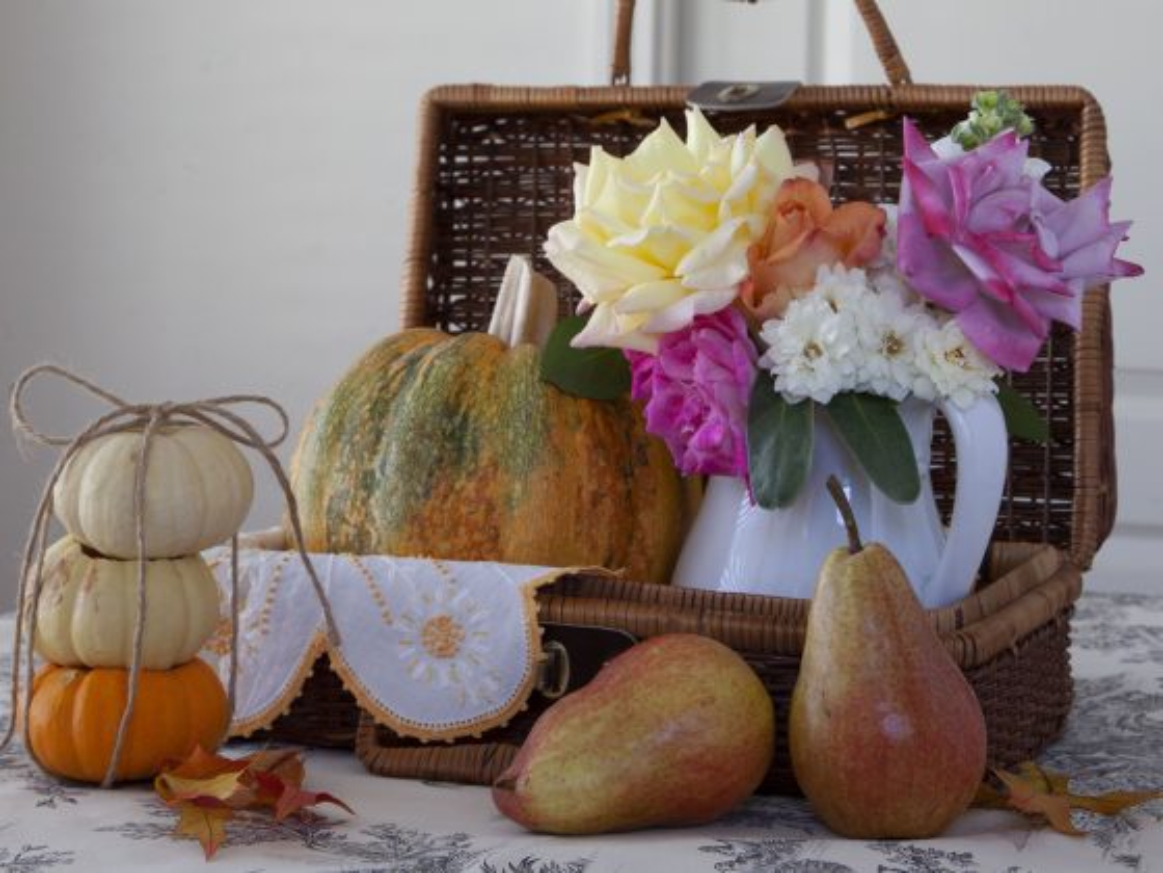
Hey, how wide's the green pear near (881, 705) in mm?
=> 65
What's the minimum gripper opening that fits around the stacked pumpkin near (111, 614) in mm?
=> 66
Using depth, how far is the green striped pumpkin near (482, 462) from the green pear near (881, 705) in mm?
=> 269
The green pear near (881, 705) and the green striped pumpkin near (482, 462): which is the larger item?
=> green striped pumpkin
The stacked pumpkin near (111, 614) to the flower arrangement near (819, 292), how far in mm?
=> 299
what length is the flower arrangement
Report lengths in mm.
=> 227
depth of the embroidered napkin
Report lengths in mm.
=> 1057
